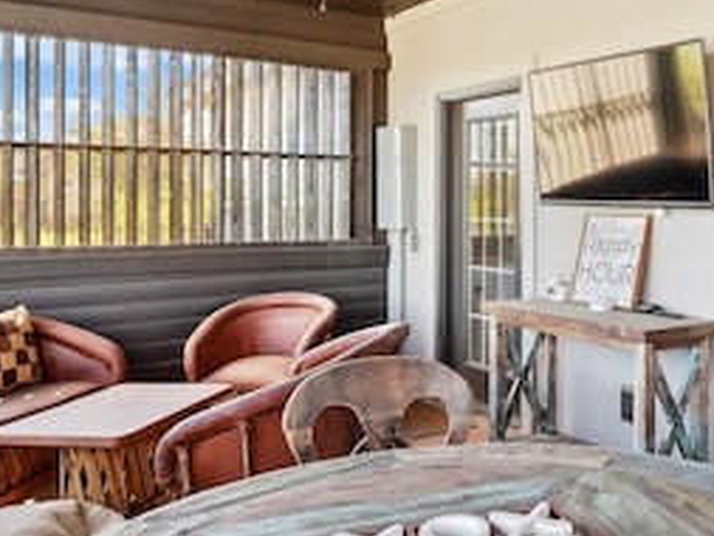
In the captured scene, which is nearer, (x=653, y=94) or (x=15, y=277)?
(x=653, y=94)

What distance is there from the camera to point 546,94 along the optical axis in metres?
4.30

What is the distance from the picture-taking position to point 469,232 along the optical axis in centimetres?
553

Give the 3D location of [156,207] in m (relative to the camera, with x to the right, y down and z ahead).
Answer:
(-1.21, -0.41, 5.67)

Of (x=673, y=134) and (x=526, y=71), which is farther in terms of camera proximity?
(x=526, y=71)

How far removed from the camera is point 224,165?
19.1 feet

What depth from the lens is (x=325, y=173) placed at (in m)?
6.16

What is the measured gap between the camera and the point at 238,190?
5887mm

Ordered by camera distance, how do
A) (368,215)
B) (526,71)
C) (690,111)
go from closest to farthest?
(690,111) → (526,71) → (368,215)

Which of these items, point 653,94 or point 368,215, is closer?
point 653,94

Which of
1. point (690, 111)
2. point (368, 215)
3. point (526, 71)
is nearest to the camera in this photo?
point (690, 111)

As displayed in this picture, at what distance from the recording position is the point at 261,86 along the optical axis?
5915 millimetres

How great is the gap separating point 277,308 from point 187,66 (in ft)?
5.58

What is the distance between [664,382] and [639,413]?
0.71 ft

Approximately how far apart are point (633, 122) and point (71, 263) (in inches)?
136

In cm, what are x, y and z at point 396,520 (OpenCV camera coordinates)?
(9, 46, 155)

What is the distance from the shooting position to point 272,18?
228 inches

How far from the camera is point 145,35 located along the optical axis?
5.51 meters

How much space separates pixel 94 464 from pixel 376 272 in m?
2.91

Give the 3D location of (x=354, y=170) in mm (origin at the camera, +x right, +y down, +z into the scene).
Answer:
(21, -732, 6197)

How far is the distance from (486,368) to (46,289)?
2655mm

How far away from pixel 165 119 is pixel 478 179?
2049mm

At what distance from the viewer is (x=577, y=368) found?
14.4 feet
